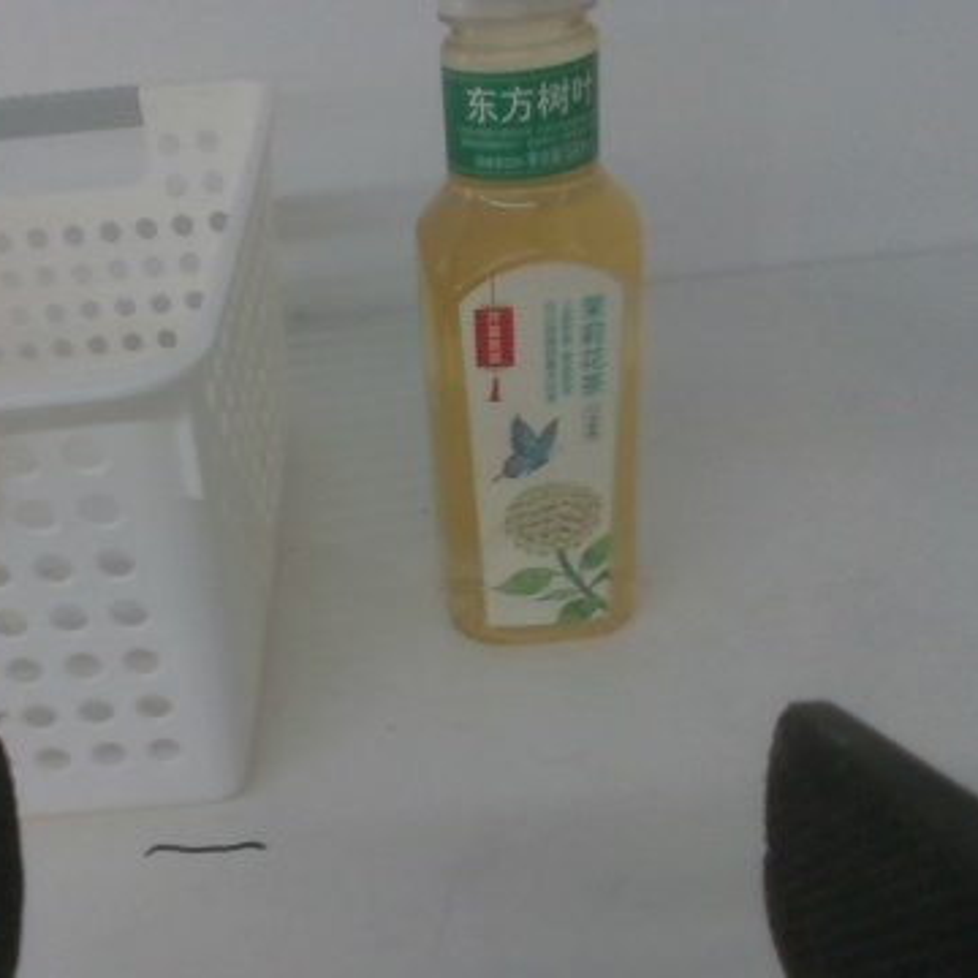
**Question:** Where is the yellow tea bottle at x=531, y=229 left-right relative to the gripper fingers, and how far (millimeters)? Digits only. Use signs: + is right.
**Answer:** 42

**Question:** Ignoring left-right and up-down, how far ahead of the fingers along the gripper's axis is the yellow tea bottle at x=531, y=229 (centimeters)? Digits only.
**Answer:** 22.0

